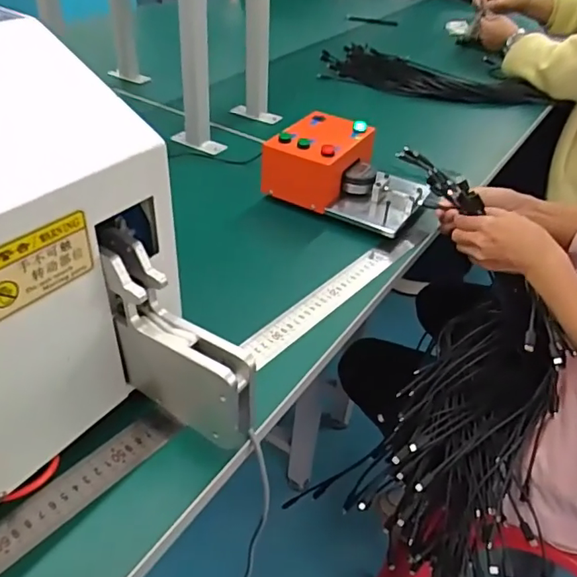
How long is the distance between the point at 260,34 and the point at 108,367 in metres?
0.74

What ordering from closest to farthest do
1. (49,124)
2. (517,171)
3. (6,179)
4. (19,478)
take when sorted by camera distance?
(6,179), (49,124), (19,478), (517,171)

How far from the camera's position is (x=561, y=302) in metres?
0.59

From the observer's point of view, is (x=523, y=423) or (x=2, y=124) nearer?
(x=2, y=124)

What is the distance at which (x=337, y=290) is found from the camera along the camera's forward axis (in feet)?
2.09

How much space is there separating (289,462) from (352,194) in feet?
2.30

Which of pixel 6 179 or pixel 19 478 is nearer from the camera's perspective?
pixel 6 179

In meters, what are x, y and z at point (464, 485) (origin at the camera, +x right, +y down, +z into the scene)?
(0.227, 0.254, 0.685)

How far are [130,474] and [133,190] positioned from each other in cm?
23.1

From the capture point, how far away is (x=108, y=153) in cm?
35.7

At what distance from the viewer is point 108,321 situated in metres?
0.42

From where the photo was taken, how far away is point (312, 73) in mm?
1248

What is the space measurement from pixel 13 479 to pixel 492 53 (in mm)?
1481

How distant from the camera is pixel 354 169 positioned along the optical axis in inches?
30.67

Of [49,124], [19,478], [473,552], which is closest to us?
[49,124]

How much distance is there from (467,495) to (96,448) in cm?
47.3

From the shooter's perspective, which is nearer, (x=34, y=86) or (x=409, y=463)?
(x=34, y=86)

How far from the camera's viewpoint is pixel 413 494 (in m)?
0.68

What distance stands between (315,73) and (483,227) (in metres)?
0.77

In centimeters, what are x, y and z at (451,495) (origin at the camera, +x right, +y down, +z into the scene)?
(21.1, 26.8, 68.8)

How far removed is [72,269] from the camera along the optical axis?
1.193ft

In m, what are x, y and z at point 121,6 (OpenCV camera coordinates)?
(-0.342, -0.576, 1.087)

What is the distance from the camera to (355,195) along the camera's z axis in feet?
2.56
